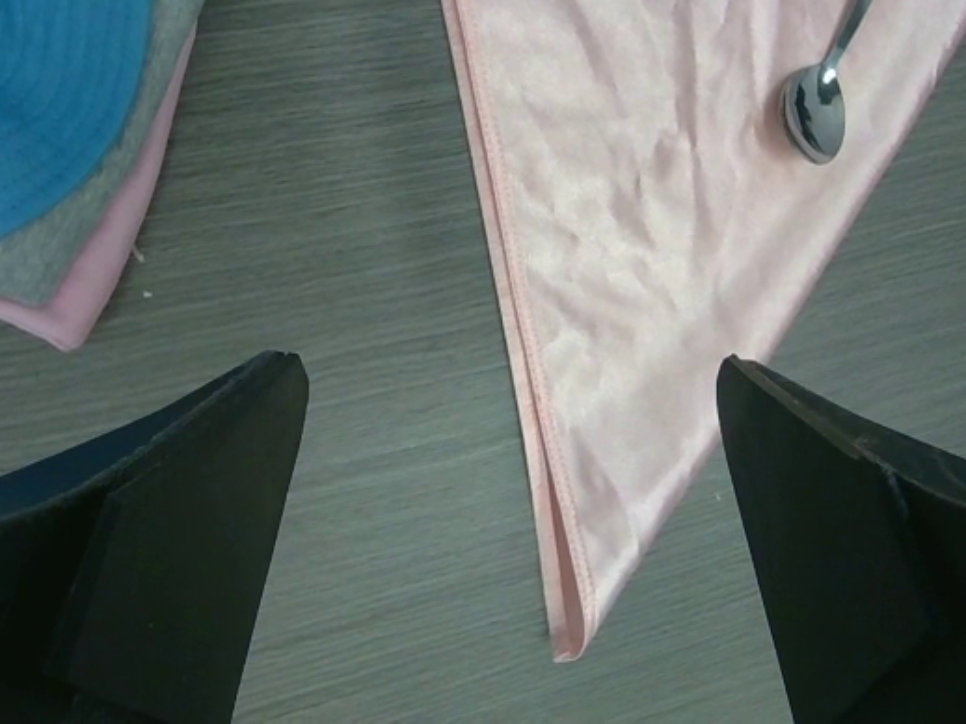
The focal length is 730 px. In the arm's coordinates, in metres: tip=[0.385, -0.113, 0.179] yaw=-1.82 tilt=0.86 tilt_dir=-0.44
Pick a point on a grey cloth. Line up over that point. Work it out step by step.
Grey cloth: at (147, 107)
Where the gripper would land: (428, 310)
Error right in the image ≈ -0.101 m
Error up in the image ≈ 0.075 m
Image right, in the arm's axes = (cos(yaw), sin(yaw)) = (cos(-1.82), sin(-1.82)) = (-0.247, -0.969)
Image up, in the arm's axes = (-sin(yaw), cos(yaw)) = (0.969, -0.247)
Move = error right * image right + error up * image up = -0.101 * (-0.247, -0.969) + 0.075 * (0.969, -0.247) = (0.098, 0.079) m
Target = tip + move = (0.385, -0.113) + (0.098, 0.079) = (0.483, -0.034) m
Length of the move = sqrt(0.098^2 + 0.079^2) = 0.126 m
Lined up before moving (within 0.02 m)? 0.126 >= 0.02, so no
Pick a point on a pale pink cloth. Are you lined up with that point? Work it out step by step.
Pale pink cloth: at (99, 280)
Where the gripper would land: (428, 310)
Error right in the image ≈ -0.121 m
Error up in the image ≈ 0.015 m
Image right, in the arm's axes = (cos(yaw), sin(yaw)) = (cos(-1.82), sin(-1.82)) = (-0.247, -0.969)
Image up, in the arm's axes = (-sin(yaw), cos(yaw)) = (0.969, -0.247)
Move = error right * image right + error up * image up = -0.121 * (-0.247, -0.969) + 0.015 * (0.969, -0.247) = (0.044, 0.114) m
Target = tip + move = (0.385, -0.113) + (0.044, 0.114) = (0.429, 0.001) m
Length of the move = sqrt(0.044^2 + 0.114^2) = 0.122 m
Lined up (within 0.02 m)? 0.122 >= 0.02, so no
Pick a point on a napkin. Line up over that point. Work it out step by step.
Napkin: at (637, 110)
Where the gripper would land: (428, 310)
Error right in the image ≈ 0.091 m
Error up in the image ≈ 0.087 m
Image right, in the arm's axes = (cos(yaw), sin(yaw)) = (cos(-1.82), sin(-1.82)) = (-0.247, -0.969)
Image up, in the arm's axes = (-sin(yaw), cos(yaw)) = (0.969, -0.247)
Move = error right * image right + error up * image up = 0.091 * (-0.247, -0.969) + 0.087 * (0.969, -0.247) = (0.062, -0.110) m
Target = tip + move = (0.385, -0.113) + (0.062, -0.110) = (0.447, -0.223) m
Length of the move = sqrt(0.062^2 + (-0.110)^2) = 0.126 m
Lined up before moving (within 0.02 m)? 0.126 >= 0.02, so no
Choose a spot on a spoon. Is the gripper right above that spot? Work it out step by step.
Spoon: at (816, 116)
Where the gripper would land: (428, 310)
Error right in the image ≈ 0.177 m
Error up in the image ≈ 0.087 m
Image right, in the arm's axes = (cos(yaw), sin(yaw)) = (cos(-1.82), sin(-1.82)) = (-0.247, -0.969)
Image up, in the arm's axes = (-sin(yaw), cos(yaw)) = (0.969, -0.247)
Move = error right * image right + error up * image up = 0.177 * (-0.247, -0.969) + 0.087 * (0.969, -0.247) = (0.041, -0.193) m
Target = tip + move = (0.385, -0.113) + (0.041, -0.193) = (0.426, -0.306) m
Length of the move = sqrt(0.041^2 + (-0.193)^2) = 0.197 m
Lined up (within 0.02 m)? 0.197 >= 0.02, so no
